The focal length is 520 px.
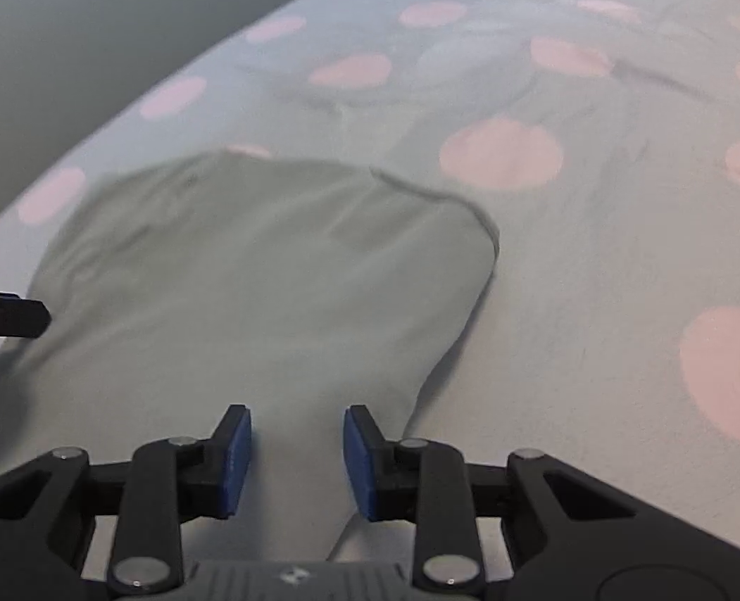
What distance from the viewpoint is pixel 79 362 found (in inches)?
8.11

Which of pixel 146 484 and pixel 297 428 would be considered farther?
pixel 297 428

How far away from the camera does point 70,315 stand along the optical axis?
0.714 feet

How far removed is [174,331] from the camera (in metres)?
0.207

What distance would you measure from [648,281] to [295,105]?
0.297 metres

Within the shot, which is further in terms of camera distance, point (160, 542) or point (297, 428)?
point (297, 428)

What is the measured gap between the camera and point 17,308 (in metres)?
0.193

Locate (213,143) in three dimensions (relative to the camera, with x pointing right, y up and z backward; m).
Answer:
(-0.120, 0.124, -0.388)

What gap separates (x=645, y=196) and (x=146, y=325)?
26.5 cm

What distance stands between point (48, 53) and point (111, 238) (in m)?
1.117

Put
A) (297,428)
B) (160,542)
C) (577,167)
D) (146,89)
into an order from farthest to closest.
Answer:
(146,89), (577,167), (297,428), (160,542)

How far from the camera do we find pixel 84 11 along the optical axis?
3.332ft

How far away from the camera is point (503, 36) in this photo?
0.415 metres

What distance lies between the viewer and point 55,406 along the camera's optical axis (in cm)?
19.4

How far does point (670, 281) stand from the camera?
8.90 inches

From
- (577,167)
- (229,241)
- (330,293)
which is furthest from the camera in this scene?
(577,167)

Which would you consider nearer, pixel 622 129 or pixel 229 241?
pixel 229 241

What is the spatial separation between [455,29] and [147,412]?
1.404 feet

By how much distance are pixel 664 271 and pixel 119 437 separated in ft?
0.828

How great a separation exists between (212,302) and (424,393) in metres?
0.094

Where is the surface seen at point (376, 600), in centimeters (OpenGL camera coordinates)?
(0.2, -3.3, -5.2)

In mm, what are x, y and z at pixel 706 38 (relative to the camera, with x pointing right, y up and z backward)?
(329, 242, -381)

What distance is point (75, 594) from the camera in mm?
46
